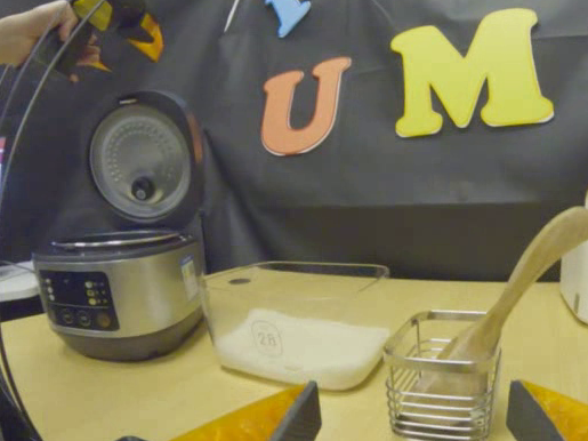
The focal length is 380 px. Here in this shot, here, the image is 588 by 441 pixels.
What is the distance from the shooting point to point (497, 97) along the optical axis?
63.4 cm

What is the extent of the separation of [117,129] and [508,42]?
2.504ft

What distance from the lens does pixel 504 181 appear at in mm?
634

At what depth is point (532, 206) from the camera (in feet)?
1.963

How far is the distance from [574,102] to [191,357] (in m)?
0.798

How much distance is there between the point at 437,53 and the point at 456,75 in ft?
0.296

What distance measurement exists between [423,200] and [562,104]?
14.56 inches

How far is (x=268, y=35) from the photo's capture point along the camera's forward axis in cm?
122.7

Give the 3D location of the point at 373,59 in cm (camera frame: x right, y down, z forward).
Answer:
(17.7, -47.6, 88.0)

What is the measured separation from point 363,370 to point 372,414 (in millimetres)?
63

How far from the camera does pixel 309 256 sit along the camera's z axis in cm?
101.7

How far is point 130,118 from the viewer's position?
22.06 inches

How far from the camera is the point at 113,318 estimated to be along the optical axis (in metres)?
0.442

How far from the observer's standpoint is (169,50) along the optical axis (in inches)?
50.31

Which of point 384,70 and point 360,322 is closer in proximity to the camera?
point 360,322

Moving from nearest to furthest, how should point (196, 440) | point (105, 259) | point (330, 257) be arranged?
1. point (196, 440)
2. point (105, 259)
3. point (330, 257)

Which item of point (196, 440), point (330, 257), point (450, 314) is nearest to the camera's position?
point (196, 440)

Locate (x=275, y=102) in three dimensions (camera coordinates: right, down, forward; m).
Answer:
(-0.075, -0.418, 1.134)

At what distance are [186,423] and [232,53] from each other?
1.369m

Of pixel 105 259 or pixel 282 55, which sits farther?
pixel 282 55

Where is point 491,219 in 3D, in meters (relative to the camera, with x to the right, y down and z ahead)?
(0.384, -0.007, 0.662)

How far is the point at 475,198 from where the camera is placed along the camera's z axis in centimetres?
67.9

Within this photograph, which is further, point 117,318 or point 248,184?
point 248,184
